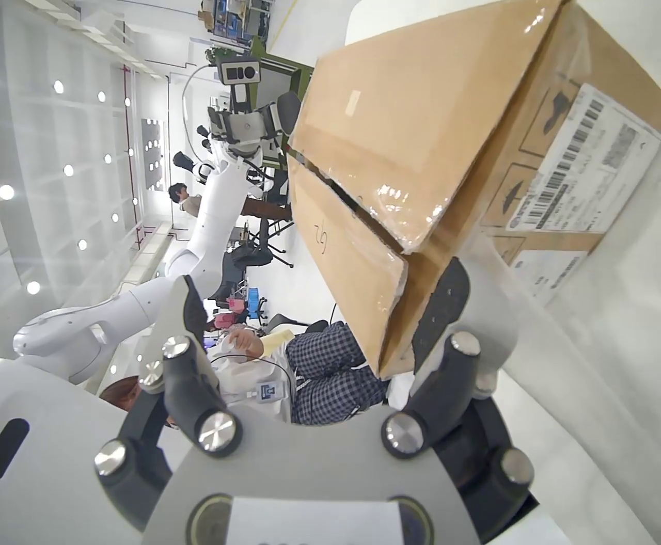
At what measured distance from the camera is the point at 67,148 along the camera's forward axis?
4.041 m

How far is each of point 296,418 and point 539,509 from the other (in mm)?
875

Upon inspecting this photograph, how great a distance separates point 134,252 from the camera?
18.732 ft

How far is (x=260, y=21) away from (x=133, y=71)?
9.845 feet

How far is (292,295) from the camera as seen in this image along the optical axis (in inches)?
123.41

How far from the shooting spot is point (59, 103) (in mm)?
3760

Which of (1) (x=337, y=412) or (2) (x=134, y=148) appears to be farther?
(2) (x=134, y=148)

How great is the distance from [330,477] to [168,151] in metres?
7.184

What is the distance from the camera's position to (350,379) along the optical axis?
0.871 meters

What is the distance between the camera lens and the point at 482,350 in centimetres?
7.3

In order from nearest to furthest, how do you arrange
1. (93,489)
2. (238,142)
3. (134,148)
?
(93,489) → (238,142) → (134,148)

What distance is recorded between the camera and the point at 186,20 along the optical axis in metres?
4.597

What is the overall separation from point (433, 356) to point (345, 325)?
899 millimetres

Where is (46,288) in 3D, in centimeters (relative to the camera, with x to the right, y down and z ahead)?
(-450.1, 39.6, 378.4)

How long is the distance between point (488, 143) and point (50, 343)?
0.632 m

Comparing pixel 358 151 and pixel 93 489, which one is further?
pixel 93 489

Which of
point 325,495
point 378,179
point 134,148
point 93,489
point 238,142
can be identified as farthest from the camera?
point 134,148

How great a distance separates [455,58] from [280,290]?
363.6cm

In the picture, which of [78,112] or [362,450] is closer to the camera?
[362,450]

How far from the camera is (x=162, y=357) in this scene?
79 mm

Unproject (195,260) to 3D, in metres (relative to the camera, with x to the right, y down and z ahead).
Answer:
(-0.287, -0.008, 0.564)

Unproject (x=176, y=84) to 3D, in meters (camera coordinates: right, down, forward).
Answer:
(-3.200, -4.044, 5.268)

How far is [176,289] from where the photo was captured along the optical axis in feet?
0.344
